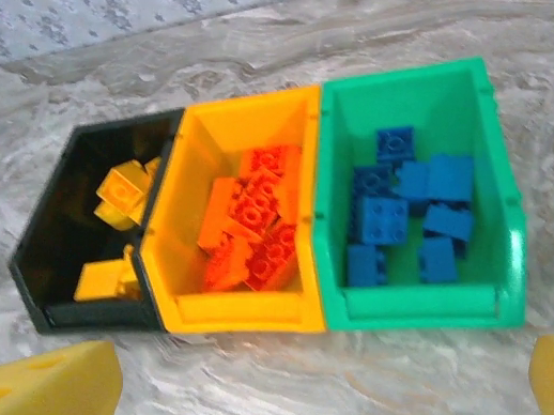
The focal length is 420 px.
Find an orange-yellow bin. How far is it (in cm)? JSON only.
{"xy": [216, 131], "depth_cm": 36.5}
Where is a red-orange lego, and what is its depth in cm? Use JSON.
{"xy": [273, 264], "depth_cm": 32.0}
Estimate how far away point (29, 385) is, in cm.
7.0
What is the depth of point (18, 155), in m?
0.530
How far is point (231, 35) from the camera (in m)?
0.543
